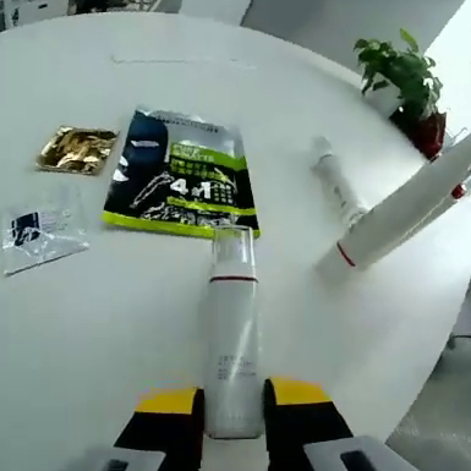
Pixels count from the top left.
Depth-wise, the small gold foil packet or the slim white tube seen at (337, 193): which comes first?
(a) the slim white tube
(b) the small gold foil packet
b
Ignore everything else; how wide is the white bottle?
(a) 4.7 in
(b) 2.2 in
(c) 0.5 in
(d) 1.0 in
d
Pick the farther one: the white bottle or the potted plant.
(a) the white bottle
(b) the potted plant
b
